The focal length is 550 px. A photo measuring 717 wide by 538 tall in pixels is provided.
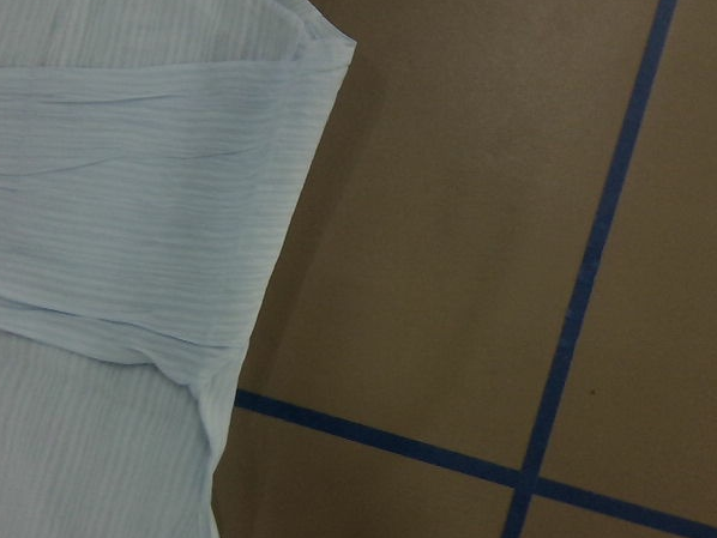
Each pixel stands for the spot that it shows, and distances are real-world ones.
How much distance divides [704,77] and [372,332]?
23.4 cm

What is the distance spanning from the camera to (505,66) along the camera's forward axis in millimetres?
310

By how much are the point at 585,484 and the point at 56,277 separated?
0.308m

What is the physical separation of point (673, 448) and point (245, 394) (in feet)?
0.770

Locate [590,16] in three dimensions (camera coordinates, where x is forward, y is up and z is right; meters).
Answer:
(0.311, 0.142, 0.130)

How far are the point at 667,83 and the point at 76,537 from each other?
40.8 cm

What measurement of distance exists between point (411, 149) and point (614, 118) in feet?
0.374

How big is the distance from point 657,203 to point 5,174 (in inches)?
14.15

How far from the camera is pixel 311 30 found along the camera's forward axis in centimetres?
30.8

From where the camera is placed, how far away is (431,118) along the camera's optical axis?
30.8 cm

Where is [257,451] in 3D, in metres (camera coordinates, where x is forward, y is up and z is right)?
(0.300, -0.099, -0.055)

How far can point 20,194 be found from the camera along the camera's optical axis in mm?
302

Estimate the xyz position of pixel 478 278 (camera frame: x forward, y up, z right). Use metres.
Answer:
(0.305, -0.005, 0.066)

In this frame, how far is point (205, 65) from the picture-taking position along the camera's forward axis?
0.307 metres

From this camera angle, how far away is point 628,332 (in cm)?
30.4

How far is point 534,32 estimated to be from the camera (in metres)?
0.311

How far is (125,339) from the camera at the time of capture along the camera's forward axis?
0.297 metres

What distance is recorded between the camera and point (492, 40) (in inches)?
12.21
